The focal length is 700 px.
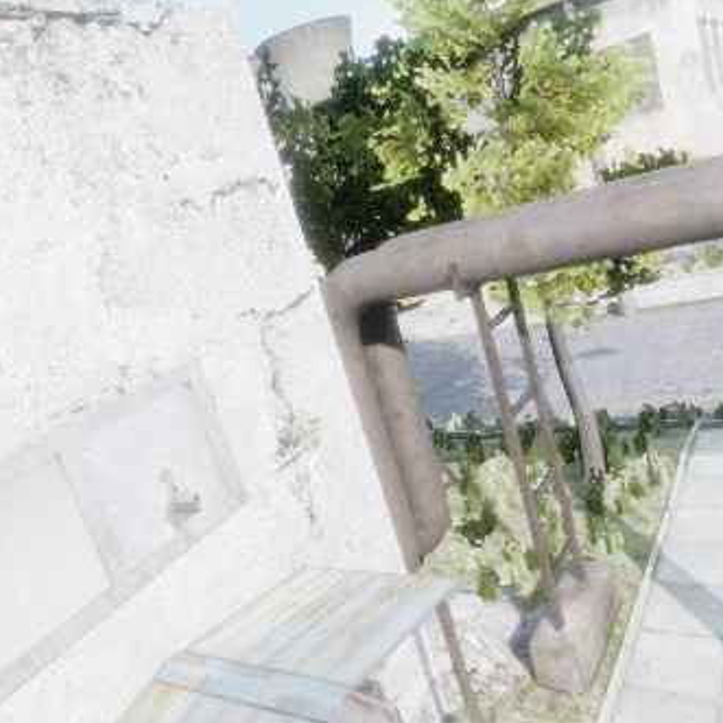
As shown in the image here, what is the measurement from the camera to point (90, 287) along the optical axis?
4.88 metres

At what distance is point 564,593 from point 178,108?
23.5 ft

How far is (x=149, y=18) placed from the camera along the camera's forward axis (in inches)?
221

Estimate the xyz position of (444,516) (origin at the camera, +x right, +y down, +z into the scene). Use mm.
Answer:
(1122, 2155, 9701)

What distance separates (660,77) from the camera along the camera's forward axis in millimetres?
24828

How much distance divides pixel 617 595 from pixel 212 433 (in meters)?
6.26

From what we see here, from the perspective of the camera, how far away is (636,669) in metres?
8.16

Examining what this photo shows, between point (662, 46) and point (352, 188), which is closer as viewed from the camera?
point (352, 188)

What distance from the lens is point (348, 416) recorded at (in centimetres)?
729

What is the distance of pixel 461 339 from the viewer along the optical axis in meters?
24.9

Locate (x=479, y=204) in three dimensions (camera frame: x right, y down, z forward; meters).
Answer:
(1.54, -2.09, 9.47)

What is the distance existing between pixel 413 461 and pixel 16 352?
19.6ft

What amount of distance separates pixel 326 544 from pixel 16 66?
15.6ft

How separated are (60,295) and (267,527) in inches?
106

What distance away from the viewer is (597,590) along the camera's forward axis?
875 cm

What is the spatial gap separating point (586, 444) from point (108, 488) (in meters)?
13.9

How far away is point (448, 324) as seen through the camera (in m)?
27.7

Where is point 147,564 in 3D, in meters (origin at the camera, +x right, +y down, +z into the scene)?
(-1.59, 1.50, 5.05)

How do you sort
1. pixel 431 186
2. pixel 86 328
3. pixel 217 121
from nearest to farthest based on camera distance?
pixel 86 328 < pixel 217 121 < pixel 431 186

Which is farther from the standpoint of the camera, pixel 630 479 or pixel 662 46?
pixel 662 46

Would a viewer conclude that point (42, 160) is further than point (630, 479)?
No

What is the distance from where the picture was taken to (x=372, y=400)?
27.8 ft

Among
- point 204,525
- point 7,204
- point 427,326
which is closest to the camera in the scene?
point 7,204
